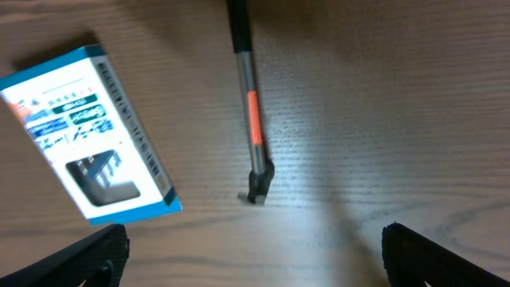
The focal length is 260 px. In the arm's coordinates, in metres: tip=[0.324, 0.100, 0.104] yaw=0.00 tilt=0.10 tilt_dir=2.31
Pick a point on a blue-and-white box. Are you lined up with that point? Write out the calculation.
Blue-and-white box: at (64, 96)
Spot straight below the gripper: (263, 143)
Error right in the image ≈ -0.142 m
Error up in the image ≈ 0.029 m
Image right, in the arm's axes = (cos(yaw), sin(yaw)) = (cos(0.00), sin(0.00)) = (1.000, 0.000)
Image up, in the arm's axes = (-sin(yaw), cos(yaw)) = (0.000, 1.000)
Move = error right × image right + error up × image up = -0.142 × (1.000, 0.000) + 0.029 × (0.000, 1.000) = (-0.142, 0.029) m
Target = tip + move = (0.324, 0.100) + (-0.142, 0.029) = (0.182, 0.129) m
Distance to move = √((-0.142)² + 0.029²) = 0.145 m
Lined up (within 0.02 m)? 0.145 ≥ 0.02, so no
